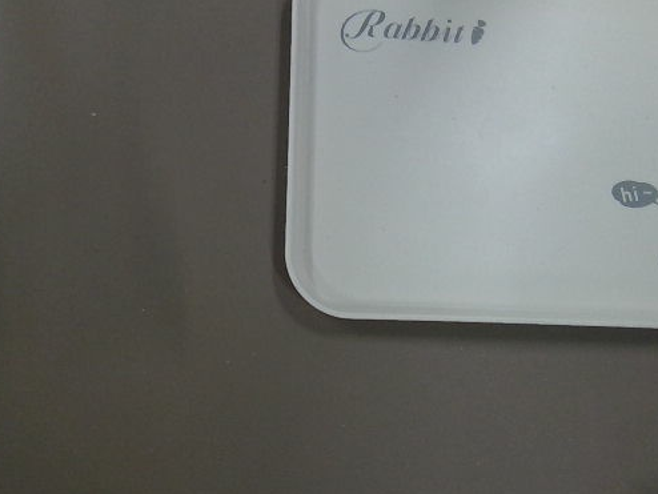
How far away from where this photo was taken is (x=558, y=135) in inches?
14.57

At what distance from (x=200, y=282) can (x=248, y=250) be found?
0.031 m

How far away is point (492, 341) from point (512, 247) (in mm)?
54

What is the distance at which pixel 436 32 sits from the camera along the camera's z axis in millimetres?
375

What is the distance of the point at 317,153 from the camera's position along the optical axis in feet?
1.144

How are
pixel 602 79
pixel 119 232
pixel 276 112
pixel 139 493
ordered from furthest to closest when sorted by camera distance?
pixel 602 79
pixel 276 112
pixel 119 232
pixel 139 493

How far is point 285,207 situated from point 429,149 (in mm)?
89

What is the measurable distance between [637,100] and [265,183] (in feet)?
0.748

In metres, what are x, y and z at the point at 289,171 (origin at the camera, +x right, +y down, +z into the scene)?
(-0.021, -0.041, 0.338)

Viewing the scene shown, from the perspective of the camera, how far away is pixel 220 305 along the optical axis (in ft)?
1.060

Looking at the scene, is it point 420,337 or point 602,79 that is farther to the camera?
point 602,79

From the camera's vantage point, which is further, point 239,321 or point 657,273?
point 657,273

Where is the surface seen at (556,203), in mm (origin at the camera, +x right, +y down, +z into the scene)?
(129, -25, 360)

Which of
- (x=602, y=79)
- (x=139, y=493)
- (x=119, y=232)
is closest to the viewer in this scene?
(x=139, y=493)

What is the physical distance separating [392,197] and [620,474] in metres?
0.192

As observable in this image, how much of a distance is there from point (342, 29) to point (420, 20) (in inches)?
1.85

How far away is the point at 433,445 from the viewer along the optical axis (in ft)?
1.052

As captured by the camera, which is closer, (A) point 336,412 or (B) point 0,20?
(A) point 336,412

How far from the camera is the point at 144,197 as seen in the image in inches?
13.04

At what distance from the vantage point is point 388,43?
37.0 cm

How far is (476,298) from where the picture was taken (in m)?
0.340

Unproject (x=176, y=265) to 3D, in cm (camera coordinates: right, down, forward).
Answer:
(-8.1, 1.0, 32.5)

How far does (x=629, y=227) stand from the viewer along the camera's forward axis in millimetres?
362
